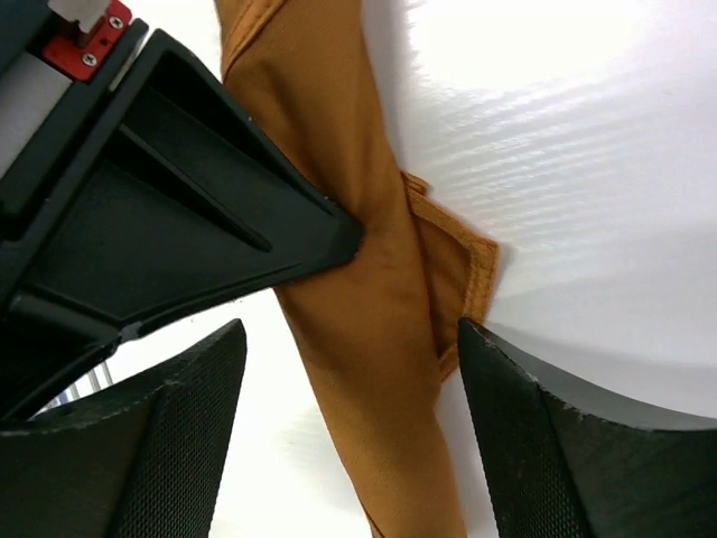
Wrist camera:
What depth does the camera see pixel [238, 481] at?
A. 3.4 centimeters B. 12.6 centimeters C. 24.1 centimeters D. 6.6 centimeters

C. 24.1 centimeters

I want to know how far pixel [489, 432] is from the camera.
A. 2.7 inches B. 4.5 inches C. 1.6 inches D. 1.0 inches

B. 4.5 inches

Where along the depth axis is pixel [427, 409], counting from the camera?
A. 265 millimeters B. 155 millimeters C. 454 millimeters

B. 155 millimeters

